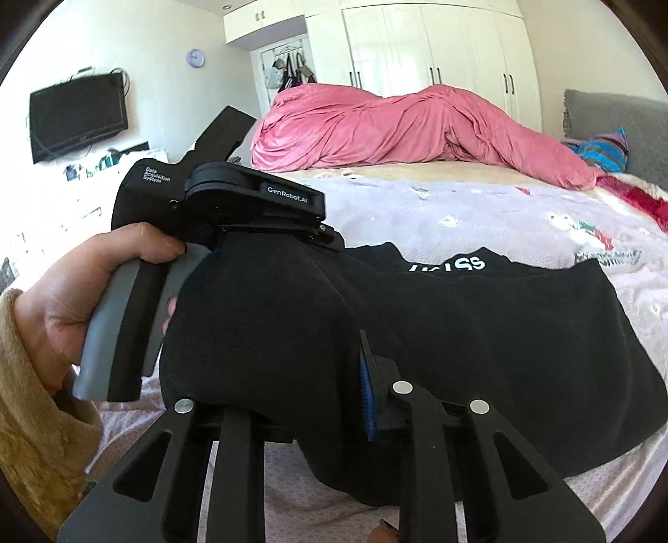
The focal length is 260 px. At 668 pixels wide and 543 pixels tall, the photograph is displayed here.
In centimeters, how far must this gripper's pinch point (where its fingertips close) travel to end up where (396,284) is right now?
11.5

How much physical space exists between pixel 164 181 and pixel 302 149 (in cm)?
110.5

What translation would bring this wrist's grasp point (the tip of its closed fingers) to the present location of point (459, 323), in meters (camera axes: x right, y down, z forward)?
(0.096, 0.002, 0.048)

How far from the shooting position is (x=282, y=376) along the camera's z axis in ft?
0.249

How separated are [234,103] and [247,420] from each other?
319.0 centimetres

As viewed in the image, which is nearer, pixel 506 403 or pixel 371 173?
pixel 506 403

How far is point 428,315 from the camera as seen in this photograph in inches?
7.43

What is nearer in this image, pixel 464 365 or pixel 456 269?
pixel 464 365

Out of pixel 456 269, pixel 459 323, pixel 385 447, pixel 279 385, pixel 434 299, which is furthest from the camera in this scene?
pixel 456 269

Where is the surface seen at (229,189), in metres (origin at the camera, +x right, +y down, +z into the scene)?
(-0.046, -0.038, 0.105)

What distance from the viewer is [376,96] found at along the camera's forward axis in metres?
1.150

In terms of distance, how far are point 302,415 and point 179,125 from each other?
243.9 centimetres

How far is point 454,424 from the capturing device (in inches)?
2.45

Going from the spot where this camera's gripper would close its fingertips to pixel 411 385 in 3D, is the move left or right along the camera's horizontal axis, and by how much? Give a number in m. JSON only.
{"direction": "right", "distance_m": 0.026}

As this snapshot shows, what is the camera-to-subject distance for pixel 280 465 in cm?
11.3

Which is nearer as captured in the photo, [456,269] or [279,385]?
[279,385]

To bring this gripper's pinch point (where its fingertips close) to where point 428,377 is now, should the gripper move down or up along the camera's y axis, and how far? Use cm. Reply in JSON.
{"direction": "down", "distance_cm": 2.9}

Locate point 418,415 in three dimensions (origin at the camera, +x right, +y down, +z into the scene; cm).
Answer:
(2.5, 4.1, 6.3)

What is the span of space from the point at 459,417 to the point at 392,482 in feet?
0.185

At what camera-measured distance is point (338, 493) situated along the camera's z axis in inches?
3.82

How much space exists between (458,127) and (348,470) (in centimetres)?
122.3

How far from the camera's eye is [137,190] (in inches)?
3.65

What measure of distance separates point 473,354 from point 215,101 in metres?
2.921

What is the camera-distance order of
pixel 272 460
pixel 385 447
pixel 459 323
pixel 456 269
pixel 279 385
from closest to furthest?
1. pixel 279 385
2. pixel 385 447
3. pixel 272 460
4. pixel 459 323
5. pixel 456 269

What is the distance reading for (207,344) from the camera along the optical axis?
0.246 ft

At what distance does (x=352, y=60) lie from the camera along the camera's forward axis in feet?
6.163

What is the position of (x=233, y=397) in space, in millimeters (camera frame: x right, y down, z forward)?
(-29, 36, 65)
